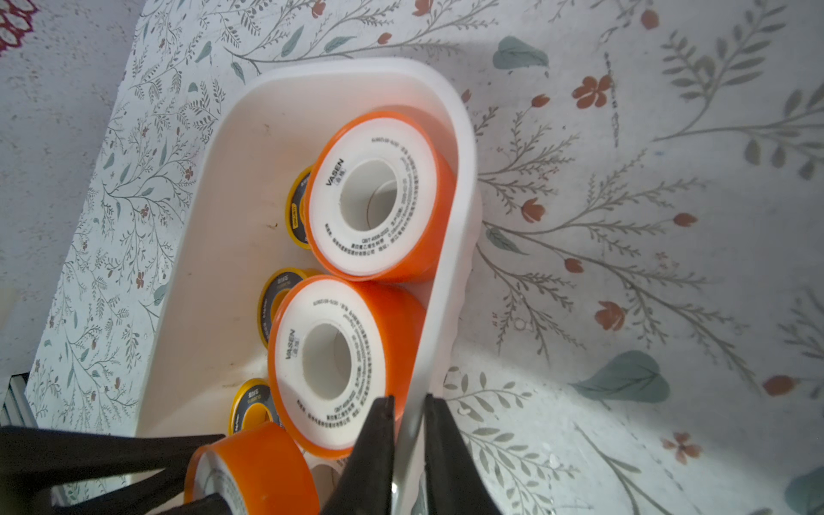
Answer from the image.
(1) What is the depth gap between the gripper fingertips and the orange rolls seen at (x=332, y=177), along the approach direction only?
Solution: 7.9 centimeters.
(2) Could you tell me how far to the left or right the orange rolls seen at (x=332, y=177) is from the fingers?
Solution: Left by 3.8 centimeters.
